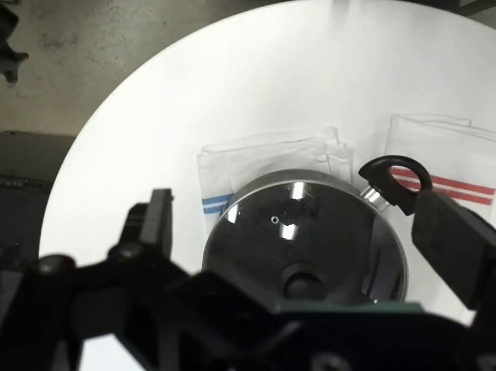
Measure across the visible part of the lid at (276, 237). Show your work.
True span ≈ 23.1 cm
Edges: (208, 238), (397, 236)
Span in the image = √((397 - 208)² + (238 - 236)²) = 189 px
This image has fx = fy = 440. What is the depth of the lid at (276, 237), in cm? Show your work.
Distance = focal length · true span / span in the image = 440 · 23.1 / 189 = 53.8 cm
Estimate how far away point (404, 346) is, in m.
0.087
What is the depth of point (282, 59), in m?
0.622
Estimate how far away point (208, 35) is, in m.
0.631
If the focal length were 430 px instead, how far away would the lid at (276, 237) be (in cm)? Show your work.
Distance = focal length · true span / span in the image = 430 · 23.1 / 189 = 52.6 cm
